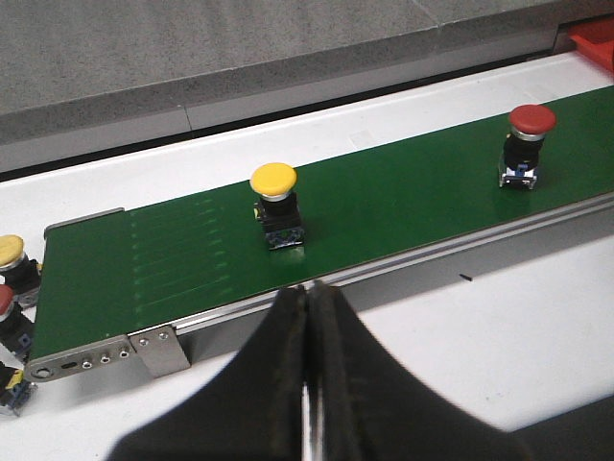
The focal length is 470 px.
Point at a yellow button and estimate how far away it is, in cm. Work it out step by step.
Location: (273, 180)
Endpoints: (250, 179), (295, 179)
Span in the image = 295 - 250 = 45 px
Real span ~ 3.7 cm
Distance = focal length * real span / span in the image = 470 * 3.7 / 45 = 38.6 cm
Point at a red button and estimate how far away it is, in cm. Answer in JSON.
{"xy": [531, 119], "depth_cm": 41.3}
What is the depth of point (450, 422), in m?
0.06
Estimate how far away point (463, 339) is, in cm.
42.5
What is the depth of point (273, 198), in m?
0.38
